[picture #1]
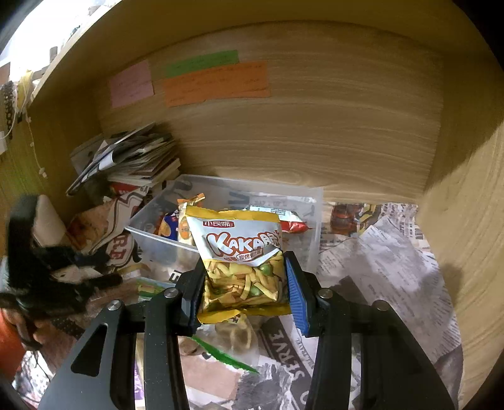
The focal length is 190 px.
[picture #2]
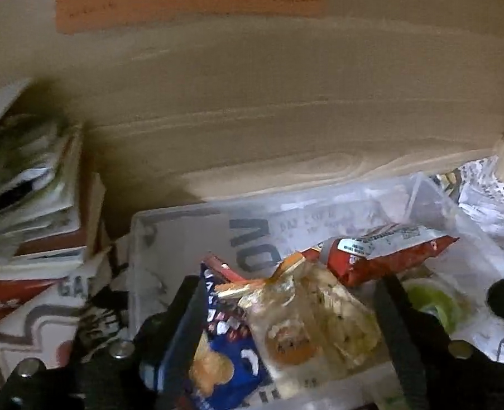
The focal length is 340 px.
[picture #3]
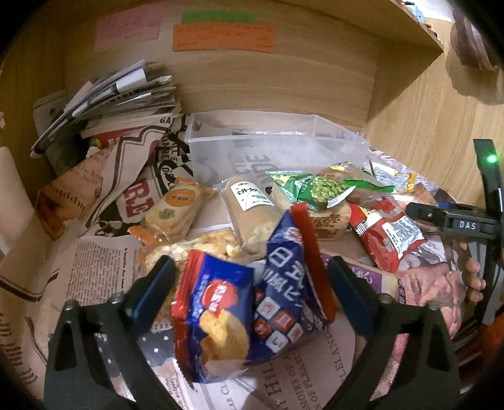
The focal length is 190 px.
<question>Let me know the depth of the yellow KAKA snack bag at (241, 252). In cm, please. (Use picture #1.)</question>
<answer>10</answer>
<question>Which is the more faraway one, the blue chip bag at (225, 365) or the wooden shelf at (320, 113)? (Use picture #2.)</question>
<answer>wooden shelf</answer>
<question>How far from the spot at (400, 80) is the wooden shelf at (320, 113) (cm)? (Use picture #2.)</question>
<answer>9</answer>
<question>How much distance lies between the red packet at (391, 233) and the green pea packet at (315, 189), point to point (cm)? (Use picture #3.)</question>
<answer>9</answer>
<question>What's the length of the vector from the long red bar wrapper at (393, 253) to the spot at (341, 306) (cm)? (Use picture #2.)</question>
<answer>5</answer>
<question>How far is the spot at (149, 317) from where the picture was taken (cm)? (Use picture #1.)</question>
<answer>6</answer>
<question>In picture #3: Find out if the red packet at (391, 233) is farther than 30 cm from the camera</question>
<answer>no</answer>
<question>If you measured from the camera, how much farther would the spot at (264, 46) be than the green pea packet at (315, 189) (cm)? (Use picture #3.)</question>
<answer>16</answer>
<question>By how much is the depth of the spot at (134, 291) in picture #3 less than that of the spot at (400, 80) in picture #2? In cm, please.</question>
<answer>23</answer>
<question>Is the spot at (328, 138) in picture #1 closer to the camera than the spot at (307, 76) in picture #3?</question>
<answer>yes</answer>
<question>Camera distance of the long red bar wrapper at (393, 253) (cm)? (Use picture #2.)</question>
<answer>23</answer>
